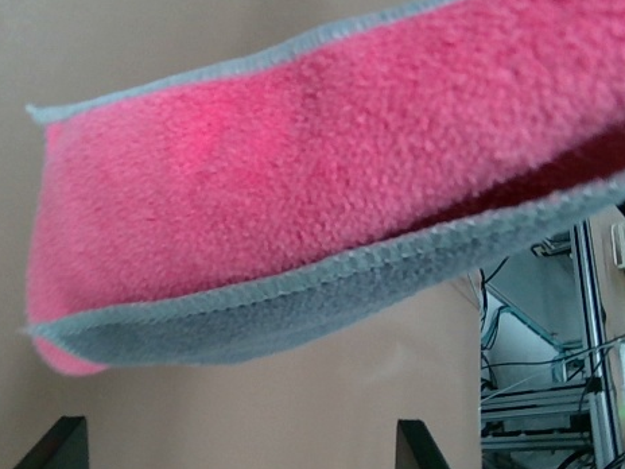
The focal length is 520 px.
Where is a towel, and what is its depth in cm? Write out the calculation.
Location: (236, 206)
Opposite edges: (335, 23), (418, 288)
Size in the image = √((418 − 335)² + (288 − 23)²) = 278 px
Physical size ≈ 6.1 cm
Distance = focal length × physical size ÷ size in the image = 520 × 6.1 ÷ 278 = 11.4 cm
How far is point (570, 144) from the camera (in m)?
0.102
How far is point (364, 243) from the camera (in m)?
0.115
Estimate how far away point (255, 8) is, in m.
0.863
